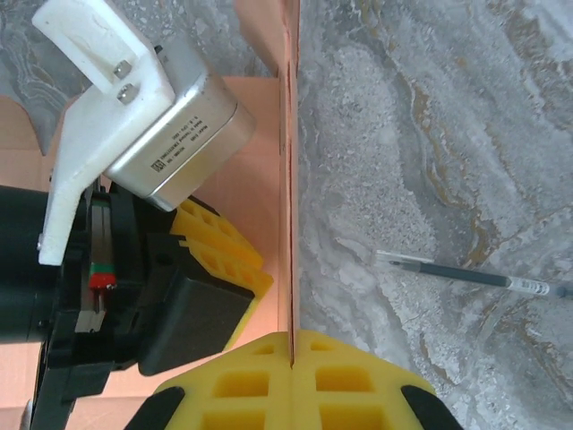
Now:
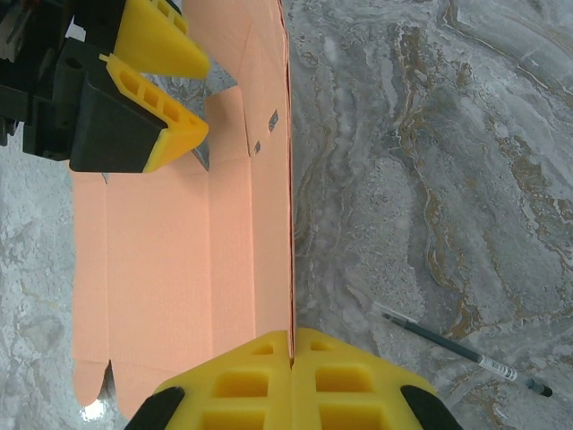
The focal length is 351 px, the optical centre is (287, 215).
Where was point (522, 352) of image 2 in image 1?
[546, 259]
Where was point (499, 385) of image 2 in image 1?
[528, 303]
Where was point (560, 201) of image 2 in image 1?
[564, 63]
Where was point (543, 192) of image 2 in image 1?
[544, 55]
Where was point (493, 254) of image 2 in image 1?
[501, 151]
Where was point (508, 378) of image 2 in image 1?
[538, 293]
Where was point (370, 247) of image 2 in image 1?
[353, 179]
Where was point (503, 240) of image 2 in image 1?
[509, 130]
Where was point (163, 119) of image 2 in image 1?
moved
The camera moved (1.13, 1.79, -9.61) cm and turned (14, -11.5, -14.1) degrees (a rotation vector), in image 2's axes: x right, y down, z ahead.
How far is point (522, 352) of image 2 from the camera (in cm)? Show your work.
Same point in image 1: (546, 259)
Lens distortion: small
Corrected for the turn = (546, 259) rotated by (-14, 11.5, 14.1) degrees = (673, 465)
Disparity in x = 673 − 522 = 151 px
Pixels from centre = 673 − 287 = 386 px
Depth = (focal length × move right − pixels from centre × move ahead) / disparity = (351 × 1.13 − 386 × (-9.61)) / 151 = (396.63 − (-3709.46)) / 151 = 4106.09 / 151 = 27.2 cm
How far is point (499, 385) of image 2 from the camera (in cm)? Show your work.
Same point in image 1: (528, 303)
Lens distortion: small
Corrected for the turn = (528, 303) rotated by (-14, 11.5, 14.1) degrees = (642, 520)
Disparity in x = 642 − 499 = 143 px
Pixels from centre = 642 − 287 = 355 px
Depth = (focal length × move right − pixels from centre × move ahead) / disparity = (351 × 1.13 − 355 × (-9.61)) / 143 = (396.63 − (-3411.55)) / 143 = 3808.18 / 143 = 26.6 cm
